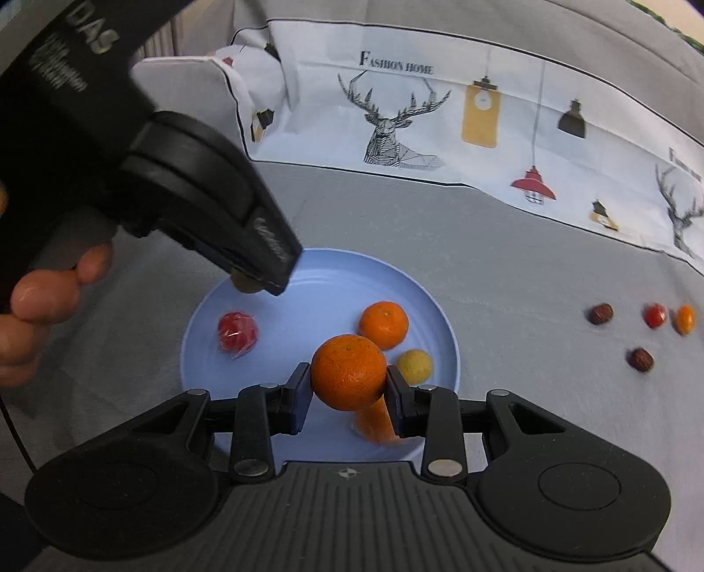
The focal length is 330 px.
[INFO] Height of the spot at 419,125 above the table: 4.9 cm
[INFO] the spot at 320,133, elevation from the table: 2.1 cm
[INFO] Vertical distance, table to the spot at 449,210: 0.0 cm
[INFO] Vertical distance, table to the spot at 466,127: 6.1 cm
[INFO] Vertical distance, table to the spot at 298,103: 6.7 cm
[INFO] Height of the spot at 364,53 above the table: 15.7 cm
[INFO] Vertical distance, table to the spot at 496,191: 0.0 cm
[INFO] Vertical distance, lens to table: 21.4 cm
